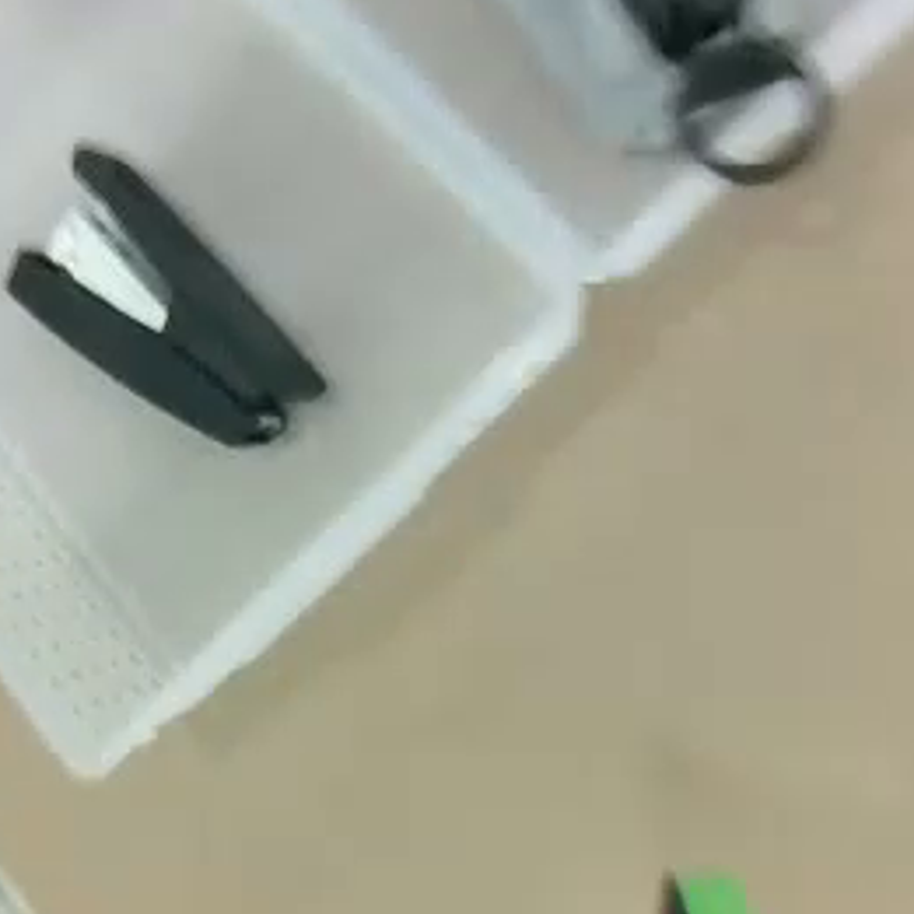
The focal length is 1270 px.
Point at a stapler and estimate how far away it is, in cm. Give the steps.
Position in the image: (131, 285)
Edge pixels: (101, 370), (215, 256)
Apparent size = sqrt((215 - 101)^2 + (370 - 256)^2) = 161 px
Physical size ≈ 5.5 cm
Distance from the camera = focal length * physical size / apparent size = 1270 * 5.5 / 161 = 43.4 cm
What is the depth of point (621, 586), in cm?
39.9
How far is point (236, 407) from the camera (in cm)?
41.3
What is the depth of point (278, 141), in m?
0.433
